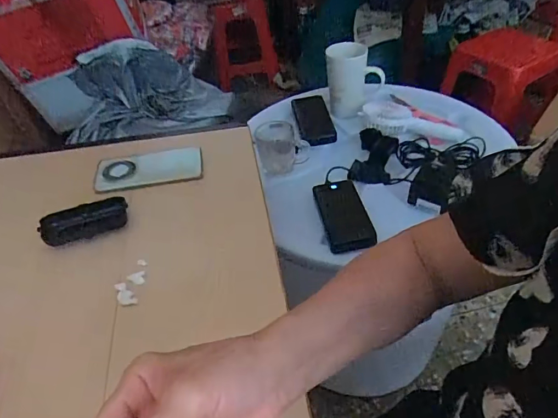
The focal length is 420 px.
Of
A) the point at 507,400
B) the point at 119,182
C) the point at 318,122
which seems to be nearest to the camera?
the point at 507,400

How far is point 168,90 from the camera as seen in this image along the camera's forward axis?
1.287 metres

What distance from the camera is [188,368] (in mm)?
249

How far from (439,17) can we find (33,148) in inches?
75.67

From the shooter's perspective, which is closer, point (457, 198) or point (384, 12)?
point (457, 198)

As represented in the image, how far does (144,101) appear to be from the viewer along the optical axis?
1224mm

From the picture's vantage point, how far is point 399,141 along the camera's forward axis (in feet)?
2.780

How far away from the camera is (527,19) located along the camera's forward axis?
6.925 feet

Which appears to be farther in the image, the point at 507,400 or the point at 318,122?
the point at 318,122

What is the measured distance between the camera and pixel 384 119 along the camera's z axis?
0.861 meters

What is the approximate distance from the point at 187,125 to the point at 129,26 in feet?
0.987

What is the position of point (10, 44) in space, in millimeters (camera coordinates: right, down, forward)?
(-672, -413, 1060)

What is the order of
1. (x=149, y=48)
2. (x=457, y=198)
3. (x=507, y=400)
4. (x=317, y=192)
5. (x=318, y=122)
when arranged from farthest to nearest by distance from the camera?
(x=149, y=48)
(x=318, y=122)
(x=317, y=192)
(x=457, y=198)
(x=507, y=400)

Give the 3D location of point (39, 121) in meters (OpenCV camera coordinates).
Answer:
(-0.712, -0.262, 1.266)

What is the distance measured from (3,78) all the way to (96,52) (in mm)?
267

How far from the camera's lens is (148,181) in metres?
0.655

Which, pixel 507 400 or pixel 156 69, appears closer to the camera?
pixel 507 400

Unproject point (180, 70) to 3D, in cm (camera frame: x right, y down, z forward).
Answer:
(-30.7, -43.2, 131.6)

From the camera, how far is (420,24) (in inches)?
80.04

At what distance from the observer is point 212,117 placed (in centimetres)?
129.8

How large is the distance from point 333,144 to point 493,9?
172.5 centimetres

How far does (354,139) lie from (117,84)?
73.0 centimetres

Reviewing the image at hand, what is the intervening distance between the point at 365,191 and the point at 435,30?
1.755 meters
